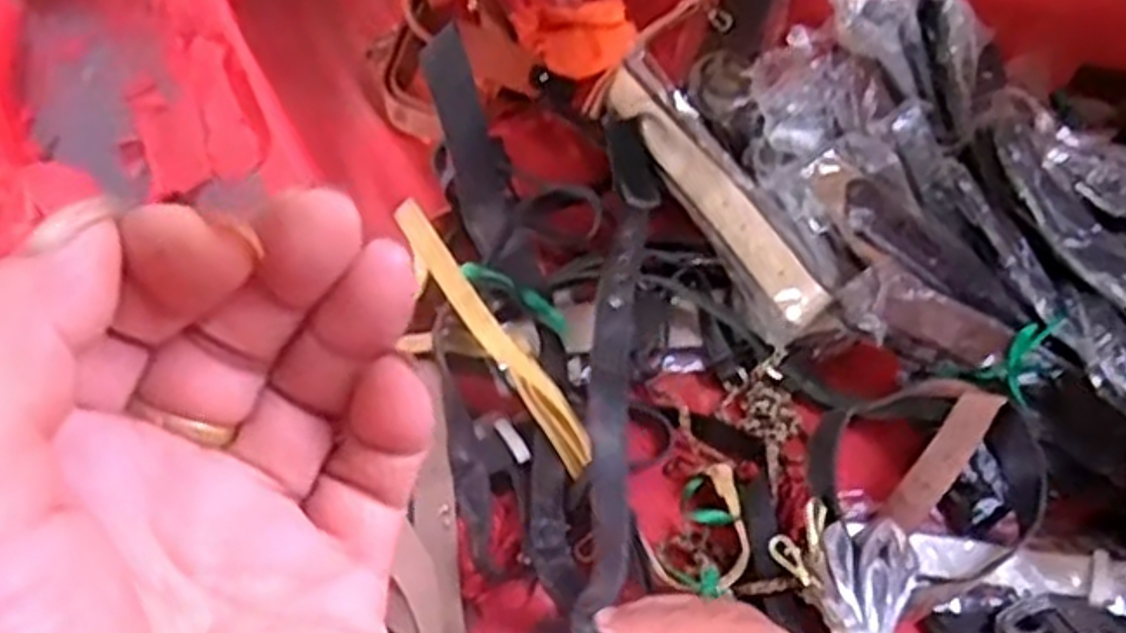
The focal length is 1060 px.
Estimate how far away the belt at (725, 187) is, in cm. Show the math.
Edge pixels: (625, 63), (809, 331)
Actual size ≈ 23.6 cm
Size in pixels = √((809 − 625)² + (331 − 63)²) = 325 px
Distance from the camera = focal length × actual size ÷ size in pixels = 1060 × 23.6 ÷ 325 = 77.0 cm
